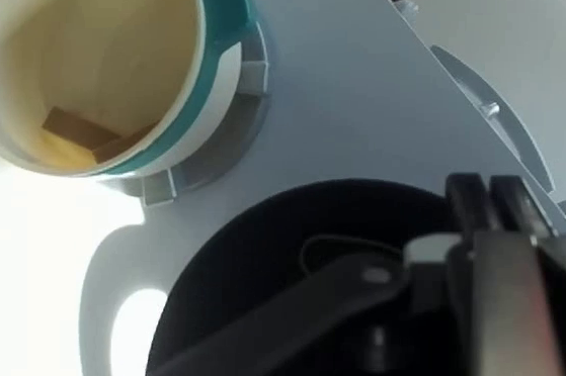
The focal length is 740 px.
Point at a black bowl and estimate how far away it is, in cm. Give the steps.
Position in the image: (266, 266)
Edges: (165, 305), (424, 190)
Span in pixels = sqrt((424 - 165)**2 + (305 - 190)**2) = 283 px
True span ~ 11.0 cm
Depth = focal length * true span / span in pixels = 740 * 11.0 / 283 = 28.8 cm
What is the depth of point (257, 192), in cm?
38.0
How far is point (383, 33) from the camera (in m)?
0.380
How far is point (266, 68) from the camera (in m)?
0.367
